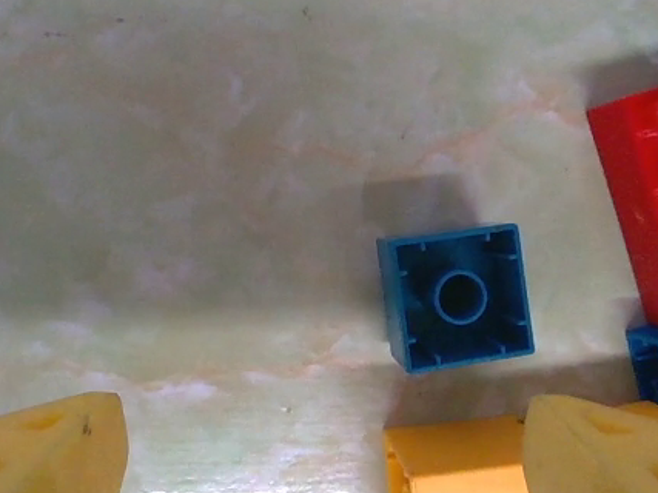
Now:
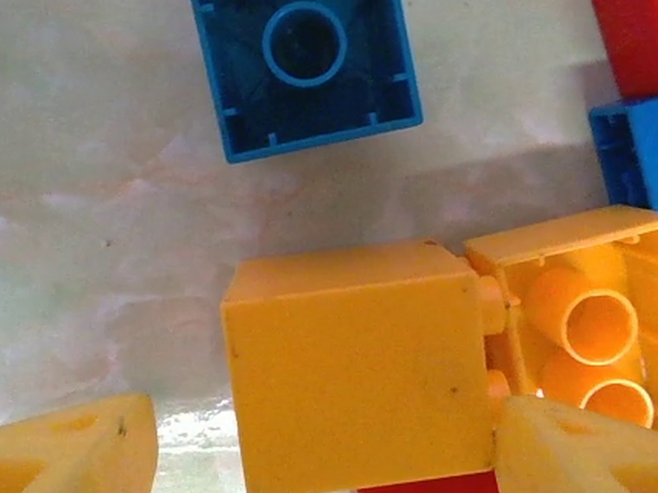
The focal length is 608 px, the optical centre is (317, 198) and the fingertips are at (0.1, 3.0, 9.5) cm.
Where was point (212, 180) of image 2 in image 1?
[367, 368]
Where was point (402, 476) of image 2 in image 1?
out of view
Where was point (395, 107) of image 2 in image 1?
[516, 341]
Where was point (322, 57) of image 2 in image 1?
[470, 305]
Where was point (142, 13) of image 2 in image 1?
[328, 249]
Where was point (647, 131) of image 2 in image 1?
out of view
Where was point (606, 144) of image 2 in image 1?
[639, 356]
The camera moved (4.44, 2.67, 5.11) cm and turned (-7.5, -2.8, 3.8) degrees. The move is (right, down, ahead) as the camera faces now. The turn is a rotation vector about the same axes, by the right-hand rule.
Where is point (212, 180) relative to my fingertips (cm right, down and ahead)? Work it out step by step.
Match in image 1: (367, 368)
Lens distortion: small
With the camera's turn undone = (367, 368) rotated by (7.5, 2.8, -3.8) degrees = (404, 281)
Shift in x = 404 − 212 = 192 px
Pixels from centre = 404 − 317 = 87 px
Depth = (focal length × move right − pixels from centre × move ahead) ÷ shift = (608 × 4.44 − 87 × 5.11) ÷ 192 = (2699.52 − 444.57) ÷ 192 = 2254.95 ÷ 192 = 11.7 cm
Right of the camera = (x − centre x) × depth ÷ focal length = (212 − 317) × 11.7 ÷ 608 = -2.0 cm
Down from the camera = (y − centre y) × depth ÷ focal length = (180 − 198) × 11.7 ÷ 608 = -0.3 cm
From the fingertips = (right, down, depth) − fingertips = (-2.0, -0.3, 11.7) − (0.1, 3.0, 9.5) = (-2.1, -3.3, 2.2) cm
Between the fingers? no
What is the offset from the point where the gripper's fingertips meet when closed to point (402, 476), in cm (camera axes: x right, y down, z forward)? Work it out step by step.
Match in image 1: out of view, so can't triangulate
Depth ≈ 9.2 cm
Right of the camera = (x − centre x) × depth ÷ focal length = (402 − 317) × 9.2 ÷ 608 = 1.3 cm
Down from the camera = (y − centre y) × depth ÷ focal length = (476 − 198) × 9.2 ÷ 608 = 4.2 cm
From the fingertips = (right, down, depth) − fingertips = (1.3, 4.2, 9.2) − (0.1, 3.0, 9.5) = (1.2, 1.2, -0.3) cm
Between the fingers? yes
